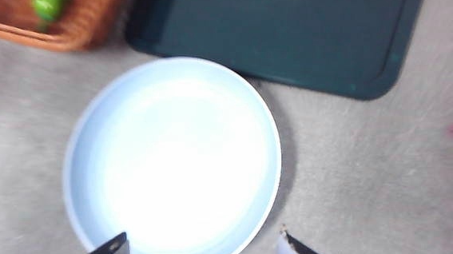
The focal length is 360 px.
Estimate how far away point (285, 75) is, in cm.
31.8
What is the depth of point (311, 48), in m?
0.319
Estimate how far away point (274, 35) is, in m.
0.331
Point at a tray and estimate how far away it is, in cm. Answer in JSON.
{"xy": [277, 29], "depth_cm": 33.1}
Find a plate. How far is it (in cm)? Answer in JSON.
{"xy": [85, 213], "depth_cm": 34.4}
